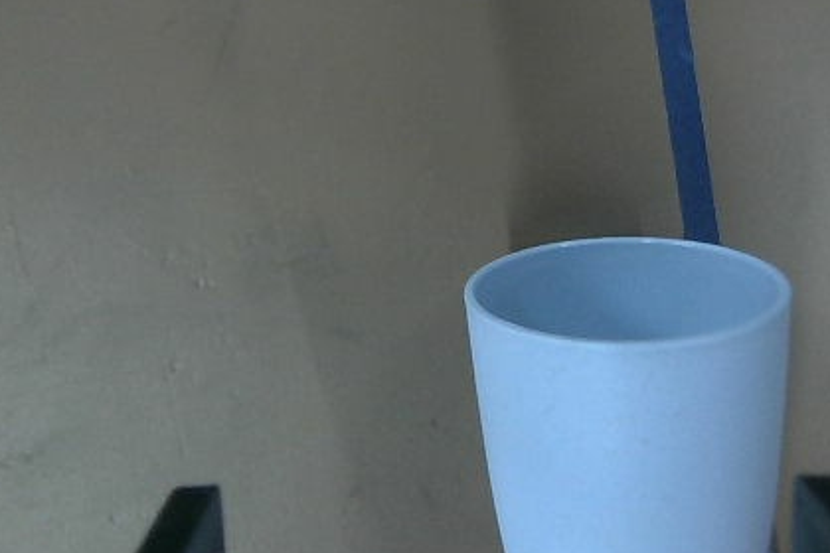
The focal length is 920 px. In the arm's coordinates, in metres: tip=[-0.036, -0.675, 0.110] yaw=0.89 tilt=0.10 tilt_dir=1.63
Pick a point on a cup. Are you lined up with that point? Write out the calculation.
Cup: pixel (633, 354)
Spot straight below the gripper: (451, 356)
Gap right in the picture ~ 0.033 m
Gap up in the picture ~ 0.016 m
Picture right, in the arm's axes = (cos(yaw), sin(yaw)) = (cos(0.89), sin(0.89)) = (0.629, 0.777)
Picture up, in the arm's axes = (-sin(yaw), cos(yaw)) = (-0.777, 0.629)
Move = gap right * picture right + gap up * picture up = 0.033 * (0.629, 0.777) + 0.016 * (-0.777, 0.629) = (0.008, 0.036) m
New position = tip + move = (-0.036, -0.675) + (0.008, 0.036) = (-0.028, -0.639) m
Distance to move = sqrt(0.008**2 + 0.036**2) = 0.037 m
Lined up (within 0.02 m)? 0.037 >= 0.02, so no
